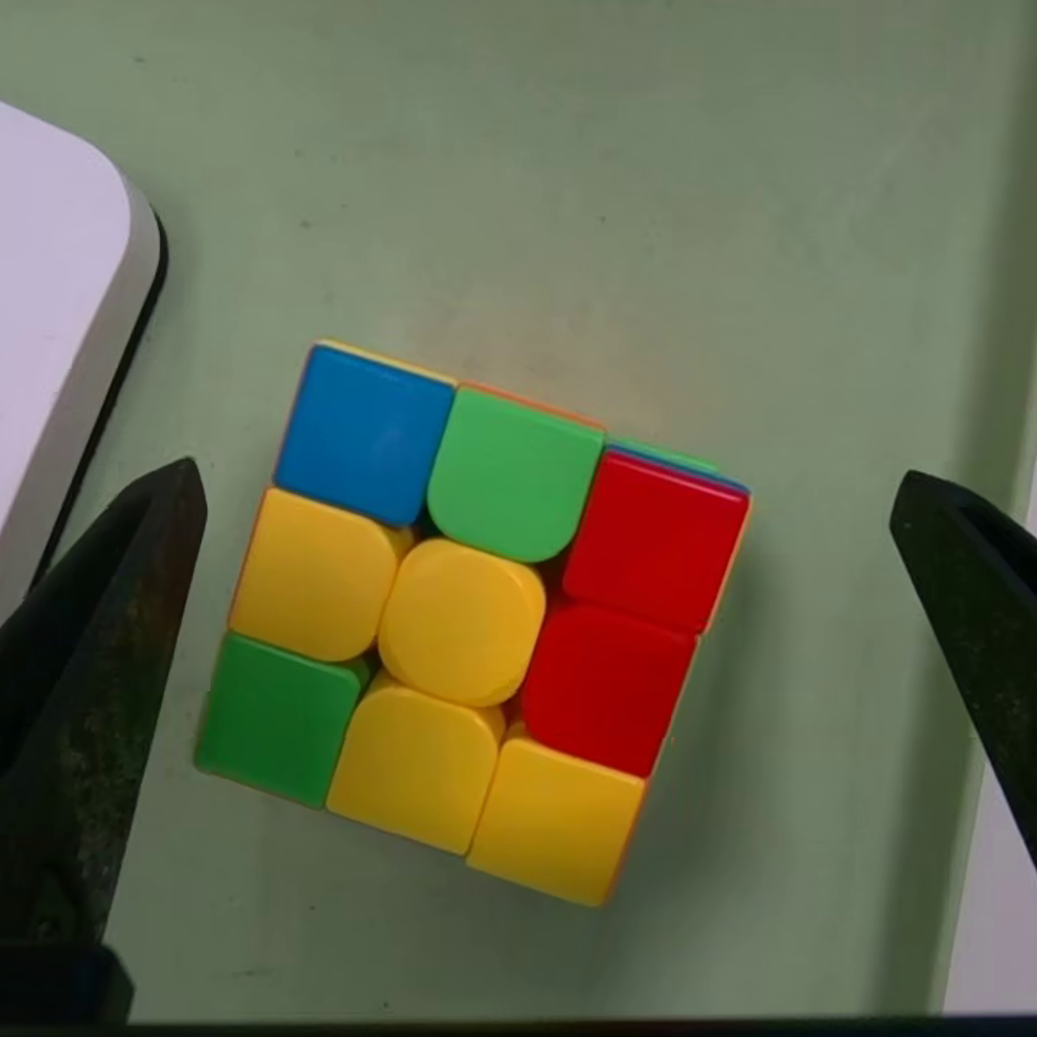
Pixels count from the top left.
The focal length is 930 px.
How much jaw opening does the multicoloured puzzle cube require? -> 5.4 cm.
I want to know how far the pale green tray is from the camera. -> 15.9 cm.
Next, the distance between the multicoloured puzzle cube at <490, 559> and the pale green tray at <689, 213>. -> 8.3 cm.
